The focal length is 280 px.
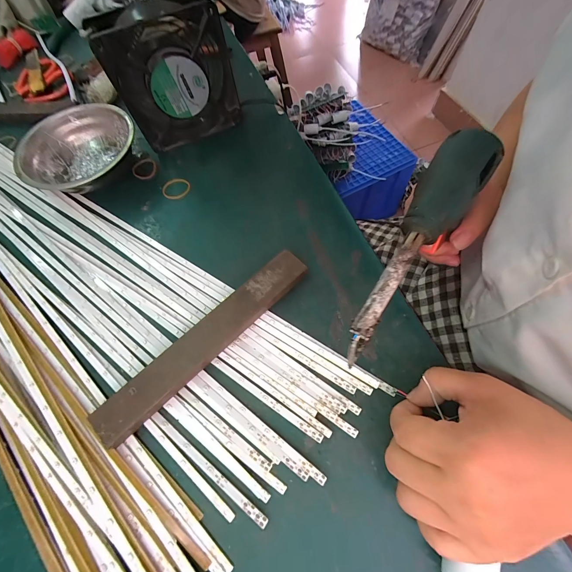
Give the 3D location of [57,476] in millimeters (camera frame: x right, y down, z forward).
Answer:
(-165, 138, 204)

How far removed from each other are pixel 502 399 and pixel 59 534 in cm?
30.7

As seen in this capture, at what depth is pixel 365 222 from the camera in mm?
481

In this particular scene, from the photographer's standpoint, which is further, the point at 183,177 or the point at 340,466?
the point at 183,177

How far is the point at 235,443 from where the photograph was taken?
0.213 m

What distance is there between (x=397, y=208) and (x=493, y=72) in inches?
26.54

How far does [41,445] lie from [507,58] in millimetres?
1703

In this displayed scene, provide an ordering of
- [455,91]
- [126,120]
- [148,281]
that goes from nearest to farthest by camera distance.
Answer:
[148,281]
[126,120]
[455,91]

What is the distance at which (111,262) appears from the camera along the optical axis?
28.7 centimetres

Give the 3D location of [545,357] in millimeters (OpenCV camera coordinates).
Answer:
(174, 48, 182)

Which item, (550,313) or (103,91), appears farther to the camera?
(103,91)

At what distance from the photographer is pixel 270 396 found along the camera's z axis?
0.223 meters

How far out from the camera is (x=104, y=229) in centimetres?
30.3

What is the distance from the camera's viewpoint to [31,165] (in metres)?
0.311

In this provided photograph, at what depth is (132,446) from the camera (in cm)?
21.5

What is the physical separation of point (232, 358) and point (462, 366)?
0.236 meters

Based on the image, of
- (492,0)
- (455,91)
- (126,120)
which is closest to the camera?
(126,120)

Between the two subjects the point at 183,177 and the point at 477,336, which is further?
the point at 183,177

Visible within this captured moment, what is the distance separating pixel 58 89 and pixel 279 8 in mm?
2062

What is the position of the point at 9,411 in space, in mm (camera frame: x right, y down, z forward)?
(-217, 98, 222)

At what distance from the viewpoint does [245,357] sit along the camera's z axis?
24.0 cm

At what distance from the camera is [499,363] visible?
0.216 metres

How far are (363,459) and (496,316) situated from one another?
152 millimetres
